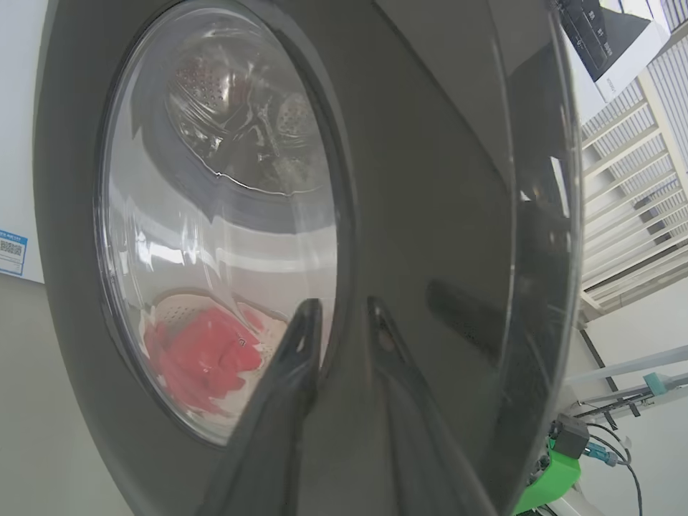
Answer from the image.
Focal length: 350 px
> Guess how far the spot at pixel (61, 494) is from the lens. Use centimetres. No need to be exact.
Its depth is about 49 cm.
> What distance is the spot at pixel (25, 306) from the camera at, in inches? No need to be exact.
Around 21 in.
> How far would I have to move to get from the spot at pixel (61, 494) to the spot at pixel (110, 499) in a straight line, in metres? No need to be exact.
My estimate is 0.07 m.
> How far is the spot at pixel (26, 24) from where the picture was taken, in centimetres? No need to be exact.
Its depth is about 28 cm.
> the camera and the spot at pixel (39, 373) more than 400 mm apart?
Yes.
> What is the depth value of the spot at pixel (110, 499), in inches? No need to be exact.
It's 20 in away.
